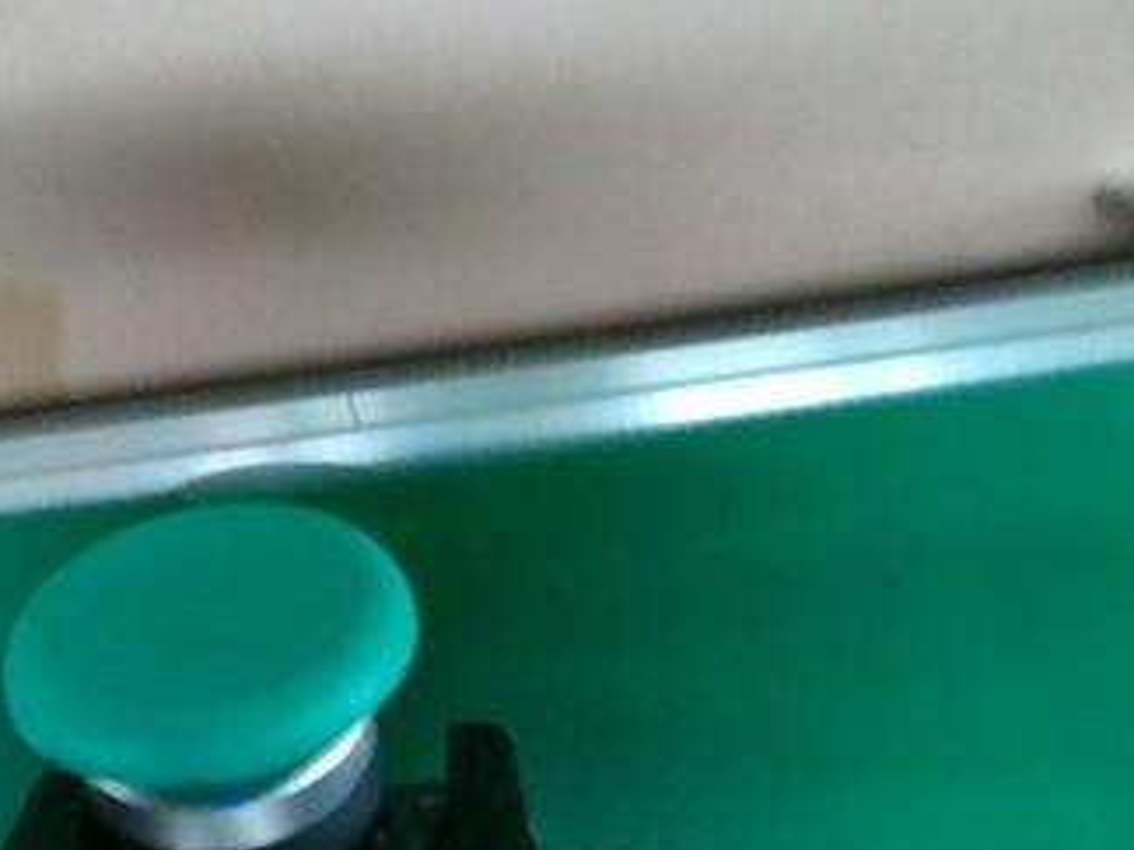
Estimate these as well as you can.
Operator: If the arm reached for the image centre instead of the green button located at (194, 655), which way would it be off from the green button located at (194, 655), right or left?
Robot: Right
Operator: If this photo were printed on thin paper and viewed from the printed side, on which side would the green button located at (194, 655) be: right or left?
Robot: Left
